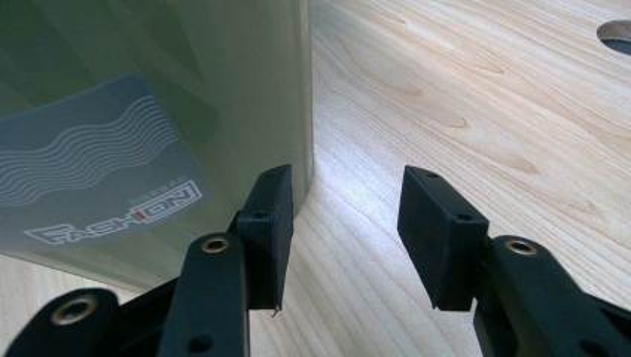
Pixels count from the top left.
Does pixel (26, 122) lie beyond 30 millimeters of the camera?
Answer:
Yes.
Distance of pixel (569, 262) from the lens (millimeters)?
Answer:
160 millimeters.
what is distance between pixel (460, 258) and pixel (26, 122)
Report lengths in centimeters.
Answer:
9.6 centimeters.
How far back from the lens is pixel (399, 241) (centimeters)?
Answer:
17.6 centimeters.
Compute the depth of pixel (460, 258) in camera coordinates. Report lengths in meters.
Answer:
0.076 meters.
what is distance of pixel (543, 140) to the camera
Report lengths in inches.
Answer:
8.0 inches.
